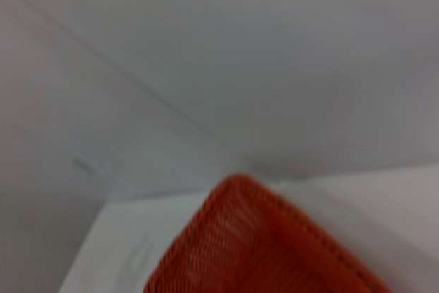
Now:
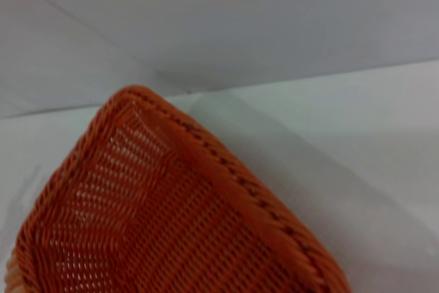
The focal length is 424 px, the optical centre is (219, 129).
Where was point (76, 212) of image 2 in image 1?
[188, 272]
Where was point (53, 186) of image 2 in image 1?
[174, 249]
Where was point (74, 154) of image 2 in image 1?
[191, 225]
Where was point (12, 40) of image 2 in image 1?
[148, 139]
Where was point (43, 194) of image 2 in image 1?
[166, 255]
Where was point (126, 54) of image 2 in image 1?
[231, 150]
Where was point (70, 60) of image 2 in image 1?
[186, 154]
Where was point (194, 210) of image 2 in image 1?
[282, 276]
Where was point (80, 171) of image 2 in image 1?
[194, 238]
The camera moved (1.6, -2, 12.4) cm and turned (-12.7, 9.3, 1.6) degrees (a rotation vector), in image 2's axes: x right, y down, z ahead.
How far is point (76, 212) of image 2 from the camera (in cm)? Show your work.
In image 1: (188, 272)
Lens distortion: small
Without the rotation = (188, 272) rotated by (12.7, -9.3, -1.6) degrees = (123, 177)
Shift in x = 123 - 76 = 47 px
Pixels from centre = 123 - 219 = -96 px
Depth = (focal length × move right - pixels from centre × move ahead) / shift = (424 × 1.6 - (-96) × 12.4) / 47 = (678.4 - (-1190.4)) / 47 = 1868.8 / 47 = 39.8 cm
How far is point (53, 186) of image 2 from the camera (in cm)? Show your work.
In image 1: (174, 249)
Lens distortion: small
Without the rotation = (174, 249) rotated by (12.7, -9.3, -1.6) degrees = (107, 156)
Shift in x = 107 - 53 = 54 px
Pixels from centre = 107 - 219 = -112 px
Depth = (focal length × move right - pixels from centre × move ahead) / shift = (424 × 1.6 - (-112) × 12.4) / 54 = (678.4 - (-1388.8)) / 54 = 2067.2 / 54 = 38.3 cm
